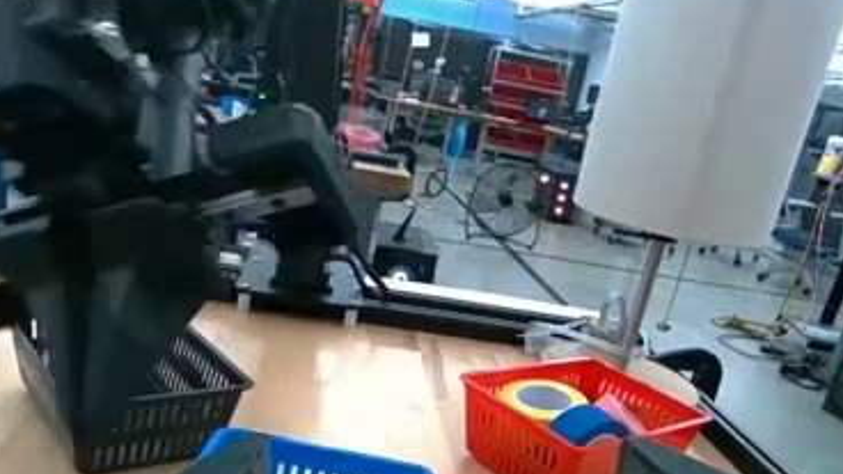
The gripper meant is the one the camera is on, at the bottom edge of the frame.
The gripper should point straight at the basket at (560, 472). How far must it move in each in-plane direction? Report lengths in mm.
98mm to the right; 177mm down

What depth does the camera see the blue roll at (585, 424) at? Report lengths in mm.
~462mm

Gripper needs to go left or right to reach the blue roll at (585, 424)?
right

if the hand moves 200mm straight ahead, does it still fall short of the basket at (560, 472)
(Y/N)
Y

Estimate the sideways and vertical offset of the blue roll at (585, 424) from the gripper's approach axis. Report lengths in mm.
115mm to the right; 153mm down

